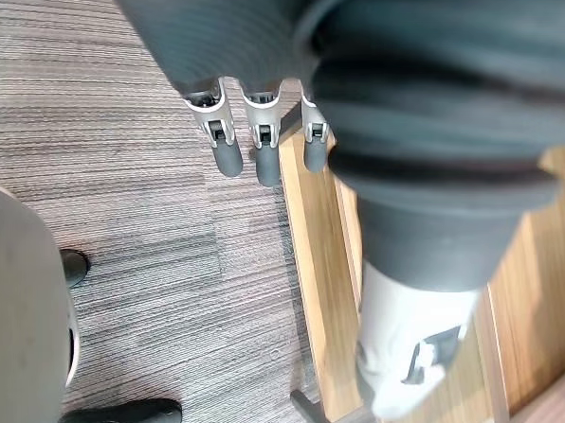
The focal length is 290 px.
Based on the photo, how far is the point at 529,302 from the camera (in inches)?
8.52

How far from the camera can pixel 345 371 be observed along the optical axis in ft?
1.74

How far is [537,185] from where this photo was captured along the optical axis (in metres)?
0.05

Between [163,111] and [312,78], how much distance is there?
0.55 metres

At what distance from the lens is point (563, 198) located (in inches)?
9.74

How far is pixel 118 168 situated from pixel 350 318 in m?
0.50

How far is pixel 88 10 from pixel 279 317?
660 millimetres

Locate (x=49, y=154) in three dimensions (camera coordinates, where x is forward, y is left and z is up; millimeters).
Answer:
(460, 368, 90)

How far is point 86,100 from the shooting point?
486mm

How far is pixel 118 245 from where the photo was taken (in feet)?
1.60

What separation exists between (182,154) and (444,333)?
0.54 meters

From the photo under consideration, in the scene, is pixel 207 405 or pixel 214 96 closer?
pixel 214 96

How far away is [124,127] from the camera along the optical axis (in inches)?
19.87

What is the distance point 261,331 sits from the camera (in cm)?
58.0

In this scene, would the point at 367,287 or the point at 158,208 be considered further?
the point at 158,208

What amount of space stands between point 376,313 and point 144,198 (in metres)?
0.52

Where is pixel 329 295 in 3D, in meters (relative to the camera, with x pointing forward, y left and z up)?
(0.528, -0.088, -0.157)

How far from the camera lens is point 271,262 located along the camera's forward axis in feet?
1.97

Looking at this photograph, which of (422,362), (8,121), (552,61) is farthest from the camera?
(8,121)

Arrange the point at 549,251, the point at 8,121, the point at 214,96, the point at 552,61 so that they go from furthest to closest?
the point at 8,121, the point at 549,251, the point at 214,96, the point at 552,61

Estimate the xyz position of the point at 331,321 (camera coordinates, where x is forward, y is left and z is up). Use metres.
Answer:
(0.527, -0.091, -0.205)

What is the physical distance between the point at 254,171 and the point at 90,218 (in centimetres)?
30.0

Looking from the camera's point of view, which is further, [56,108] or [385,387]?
[56,108]
